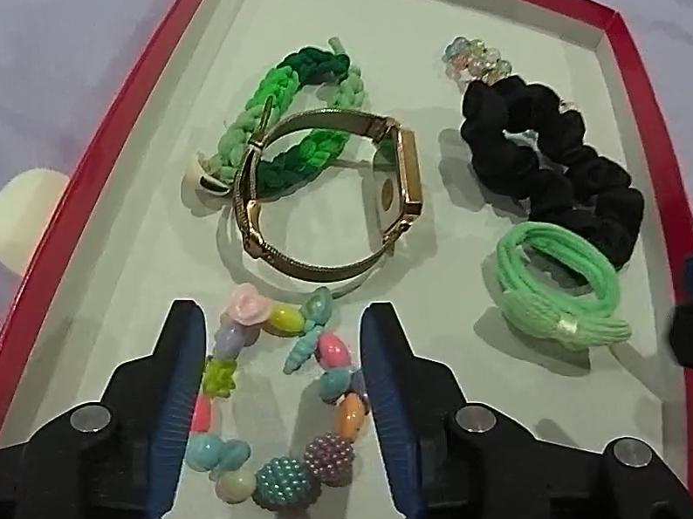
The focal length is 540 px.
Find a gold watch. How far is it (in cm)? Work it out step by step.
Location: (395, 153)
Edge pixels: (231, 190), (421, 200)
Apparent span = sqrt((421 - 231)^2 + (200 - 190)^2) = 190 px
Real span ≈ 5.8 cm
Distance = focal length * real span / apparent span = 540 * 5.8 / 190 = 16.5 cm
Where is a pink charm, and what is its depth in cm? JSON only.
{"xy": [332, 353], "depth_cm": 14.8}
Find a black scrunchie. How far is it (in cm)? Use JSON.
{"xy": [594, 200], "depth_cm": 18.2}
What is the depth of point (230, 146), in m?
0.17
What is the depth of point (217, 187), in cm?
16.9
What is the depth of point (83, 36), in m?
0.20
